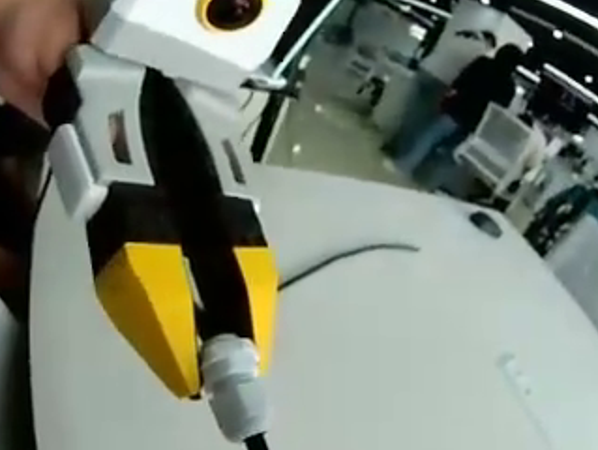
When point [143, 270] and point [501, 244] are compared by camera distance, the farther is point [501, 244].
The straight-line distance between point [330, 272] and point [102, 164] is 428 millimeters.
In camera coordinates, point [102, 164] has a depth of 101 millimeters.
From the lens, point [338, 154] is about 3180 millimeters away.
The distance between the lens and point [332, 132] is 3610 millimeters.
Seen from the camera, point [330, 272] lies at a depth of 510 millimeters.
